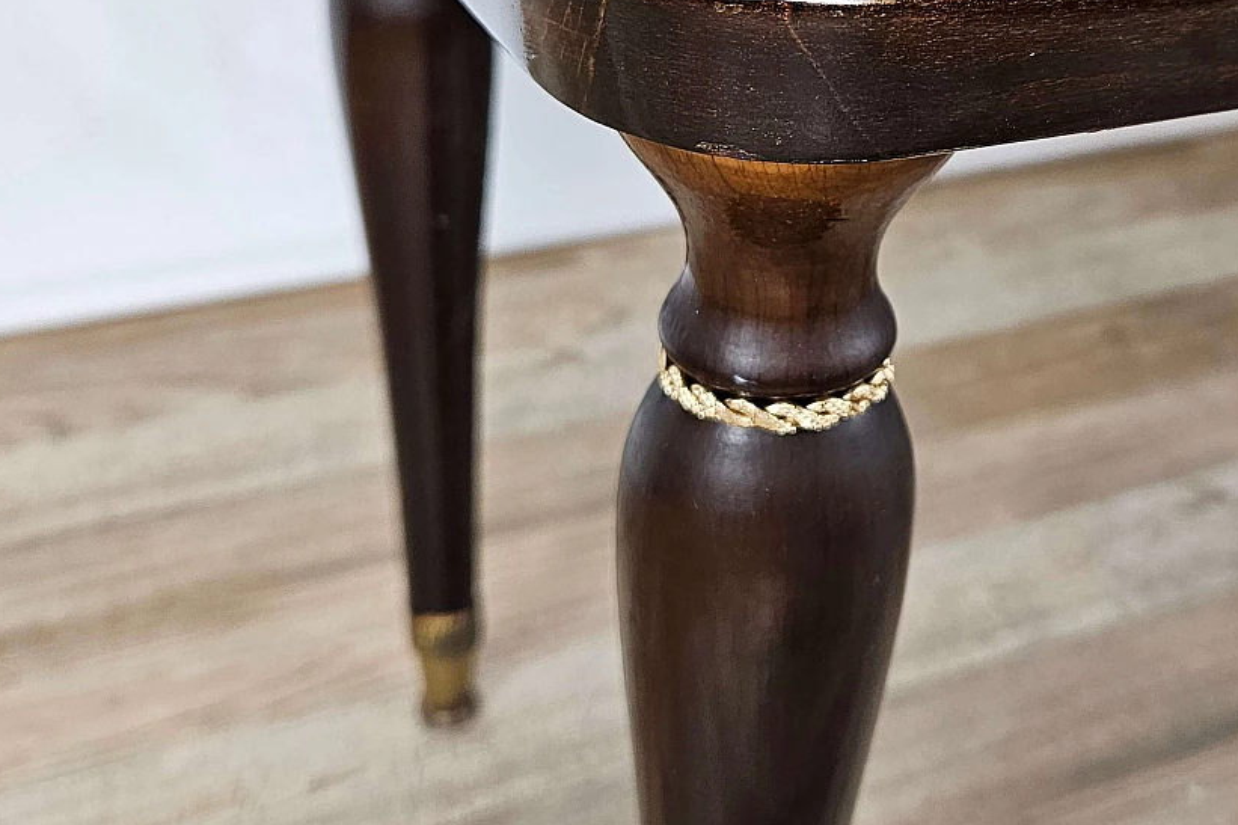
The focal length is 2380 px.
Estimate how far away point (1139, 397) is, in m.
0.901
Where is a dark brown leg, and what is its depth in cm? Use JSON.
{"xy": [422, 255], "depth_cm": 63.3}
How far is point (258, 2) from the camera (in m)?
0.931
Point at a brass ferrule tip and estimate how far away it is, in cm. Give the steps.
Position in the image: (445, 665)
Opposite edges: (442, 613), (450, 727)
Span in pixels = sqrt((450 - 442)^2 + (727 - 613)^2) = 114 px
Real span: about 3.3 cm
Distance from the camera = focal length * real span / span in pixels = 2380 * 3.3 / 114 = 68.9 cm
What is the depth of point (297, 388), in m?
0.883
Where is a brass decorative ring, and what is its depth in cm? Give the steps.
Position in the image: (774, 410)
Opposite edges: (664, 394), (885, 397)
Span in pixels = sqrt((885 - 664)^2 + (397 - 394)^2) = 221 px
Real span: about 4.0 cm
Distance from the camera = focal length * real span / span in pixels = 2380 * 4.0 / 221 = 43.1 cm
